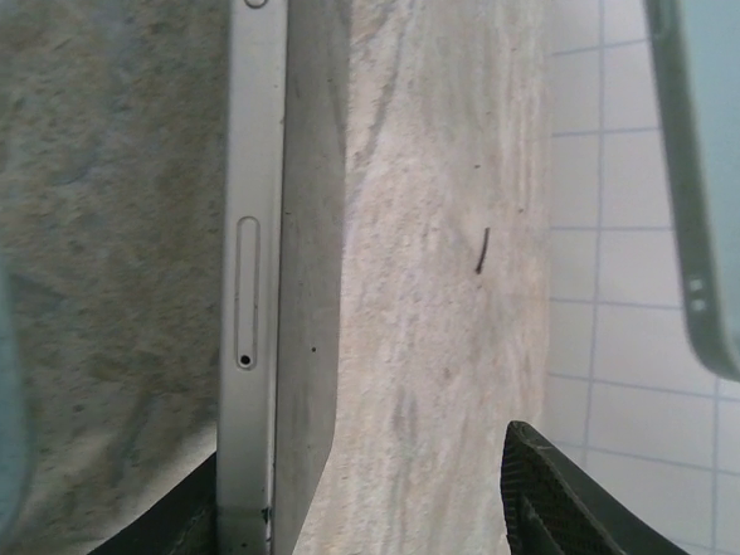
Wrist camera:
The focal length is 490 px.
The table near <432, 291> or the surface at <482, 137>, which one's closer?
It looks like the table near <432, 291> is nearer.
is the surface at <166, 350> further away than 1.6 inches from cam
yes
Of the two, the surface at <193, 100> and the surface at <507, 82>, which one is farther back?
Farther: the surface at <507, 82>
